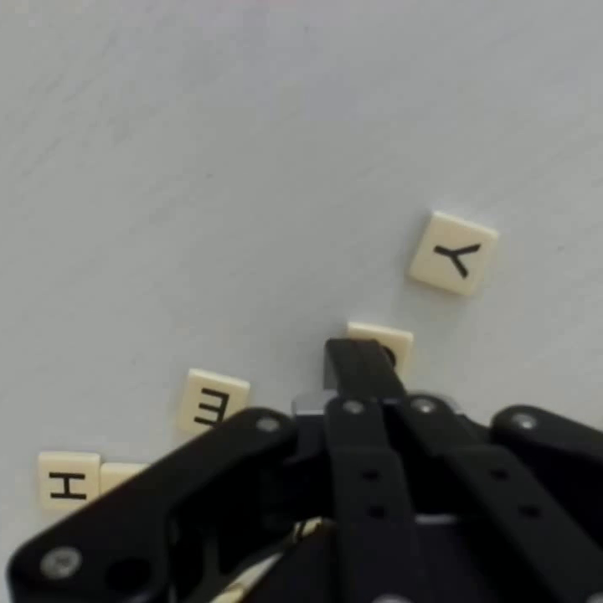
In reality, the tile located at x=456, y=245 is 1.9 cm wide.
The photo places the tile located at x=456, y=245 at a depth of 16.2 cm.
